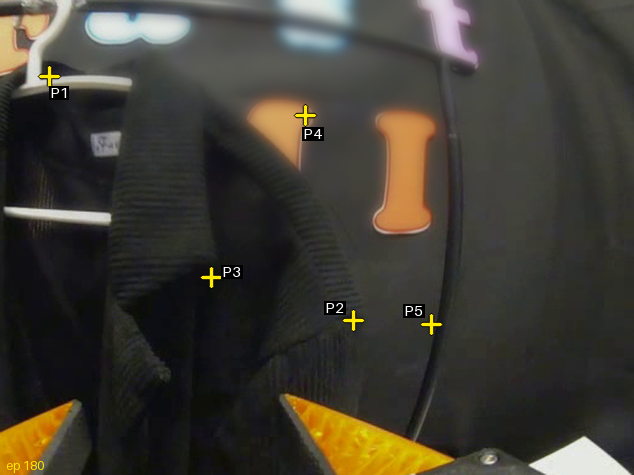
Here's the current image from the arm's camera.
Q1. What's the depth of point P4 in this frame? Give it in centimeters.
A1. 82.2

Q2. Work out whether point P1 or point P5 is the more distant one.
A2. point P5

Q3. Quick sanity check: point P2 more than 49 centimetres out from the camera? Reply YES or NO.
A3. NO

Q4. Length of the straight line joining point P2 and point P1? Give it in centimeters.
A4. 27.4

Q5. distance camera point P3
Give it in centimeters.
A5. 19.8

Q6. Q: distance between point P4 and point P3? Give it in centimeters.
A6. 70.3

